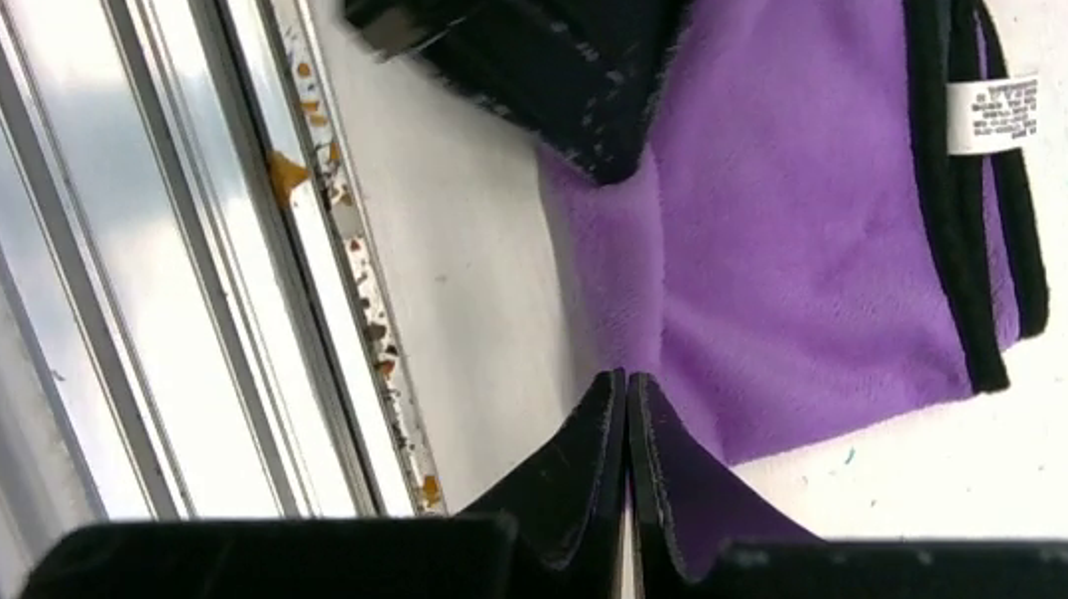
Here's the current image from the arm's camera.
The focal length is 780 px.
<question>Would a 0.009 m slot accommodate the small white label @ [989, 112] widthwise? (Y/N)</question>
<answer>N</answer>
